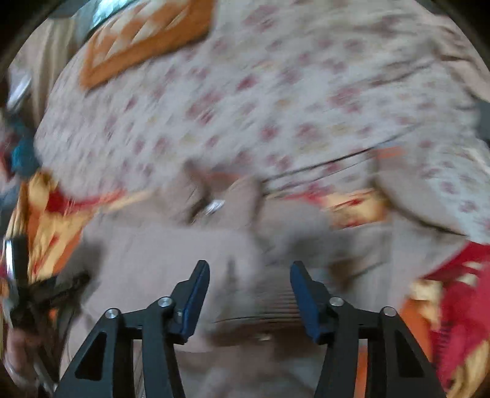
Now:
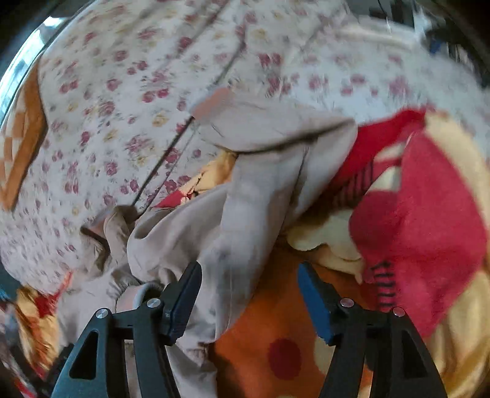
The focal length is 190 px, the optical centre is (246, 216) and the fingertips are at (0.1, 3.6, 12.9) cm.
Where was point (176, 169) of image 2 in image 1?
[330, 178]
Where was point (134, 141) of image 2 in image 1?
[307, 128]
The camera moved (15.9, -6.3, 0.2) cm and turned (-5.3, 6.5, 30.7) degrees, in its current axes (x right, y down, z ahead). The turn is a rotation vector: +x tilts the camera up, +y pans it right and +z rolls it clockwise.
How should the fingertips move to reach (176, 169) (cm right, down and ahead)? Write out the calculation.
Match in image 1: (330, 178)
Lens distortion: too large to triangulate
Depth by eye ~ 28.4 cm
Right of the camera ~ -11.2 cm
Down from the camera ~ -7.6 cm
Offset = (right, down, depth) - fingertips = (-11.2, -7.6, 28.4) - (0.1, 3.6, 12.9) = (-11.3, -11.2, 15.5) cm
Is that point where the fingertips would close? no
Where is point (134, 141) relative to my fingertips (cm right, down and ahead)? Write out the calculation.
Match in image 1: (307, 128)
Lens distortion: too large to triangulate
Depth by eye ~ 25.0 cm
Right of the camera ~ -18.0 cm
Down from the camera ~ -12.1 cm
Offset = (right, down, depth) - fingertips = (-18.0, -12.1, 25.0) - (0.1, 3.6, 12.9) = (-18.1, -15.7, 12.1) cm
Is that point where the fingertips would close? no
